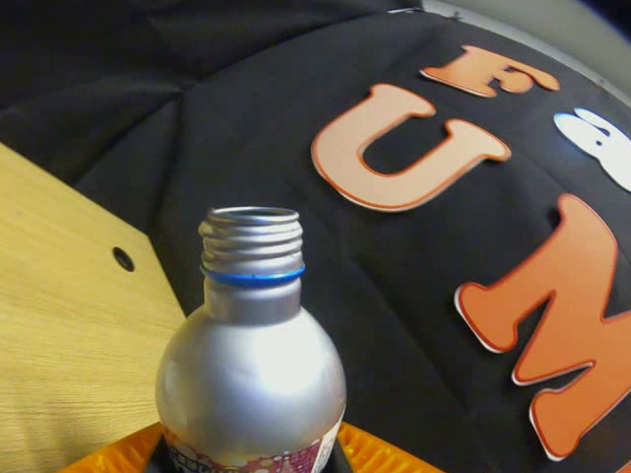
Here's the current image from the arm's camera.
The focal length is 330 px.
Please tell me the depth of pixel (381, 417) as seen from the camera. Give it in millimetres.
The depth is 355 millimetres.
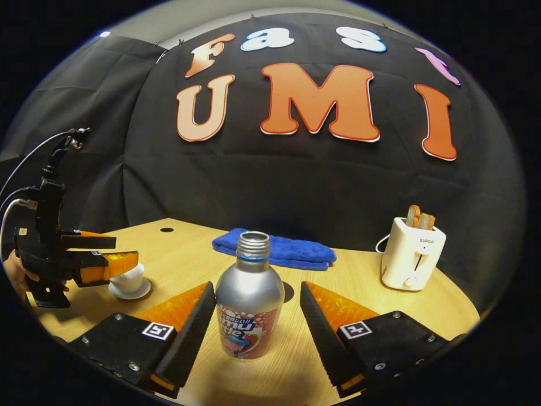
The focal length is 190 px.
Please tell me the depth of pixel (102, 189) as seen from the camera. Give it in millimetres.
The depth is 590 millimetres.
